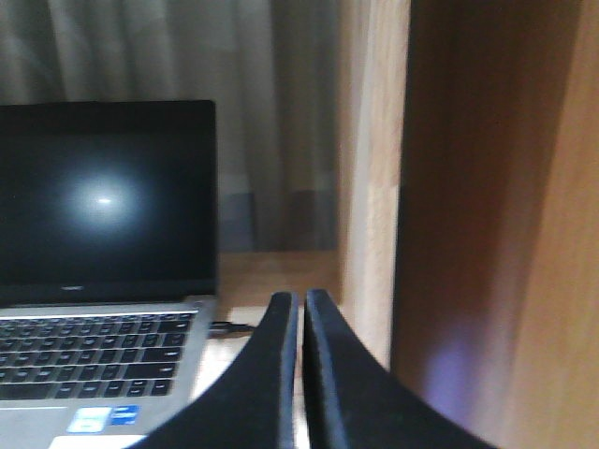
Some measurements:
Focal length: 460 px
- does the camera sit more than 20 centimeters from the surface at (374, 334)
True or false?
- True
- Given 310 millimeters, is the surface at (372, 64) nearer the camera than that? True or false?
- True
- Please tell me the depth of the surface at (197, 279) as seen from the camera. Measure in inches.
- 19.7 inches
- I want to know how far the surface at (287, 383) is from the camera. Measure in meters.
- 0.076 meters
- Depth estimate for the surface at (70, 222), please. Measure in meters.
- 0.506 meters
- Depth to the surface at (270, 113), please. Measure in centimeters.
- 61.8 centimeters
